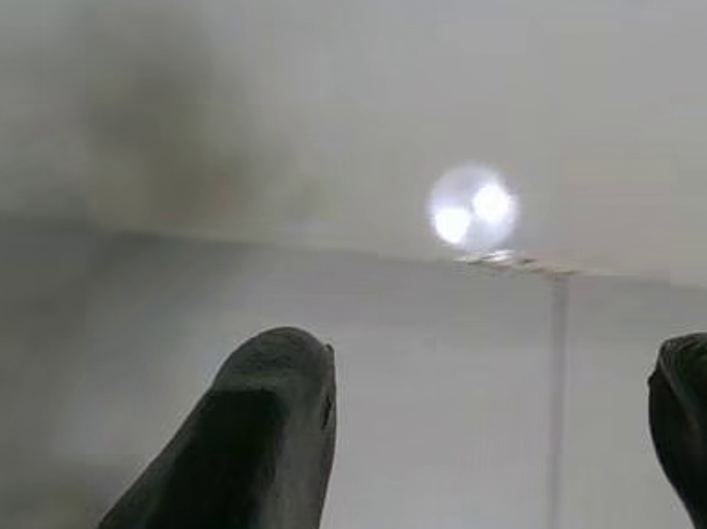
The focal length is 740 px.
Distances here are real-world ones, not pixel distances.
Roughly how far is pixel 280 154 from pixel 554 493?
44.2cm

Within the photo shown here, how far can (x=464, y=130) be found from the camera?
16.85 inches

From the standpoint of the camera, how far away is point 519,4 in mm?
301

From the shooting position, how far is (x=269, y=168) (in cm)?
51.6

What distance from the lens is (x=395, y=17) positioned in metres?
0.32

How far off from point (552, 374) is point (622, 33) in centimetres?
48.0

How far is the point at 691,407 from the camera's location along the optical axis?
85mm

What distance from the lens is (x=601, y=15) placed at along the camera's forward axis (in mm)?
301

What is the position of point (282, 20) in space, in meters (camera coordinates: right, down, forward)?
(-0.031, -0.106, 0.334)

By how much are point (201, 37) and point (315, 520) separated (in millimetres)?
307

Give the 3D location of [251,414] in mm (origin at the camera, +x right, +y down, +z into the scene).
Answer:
(-10, 15, 75)

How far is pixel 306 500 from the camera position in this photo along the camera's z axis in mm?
81

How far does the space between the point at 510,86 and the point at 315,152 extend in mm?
152

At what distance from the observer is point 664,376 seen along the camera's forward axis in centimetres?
9.4

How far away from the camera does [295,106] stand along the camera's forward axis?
16.42 inches

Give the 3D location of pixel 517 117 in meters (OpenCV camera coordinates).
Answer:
(0.090, -0.081, 0.405)
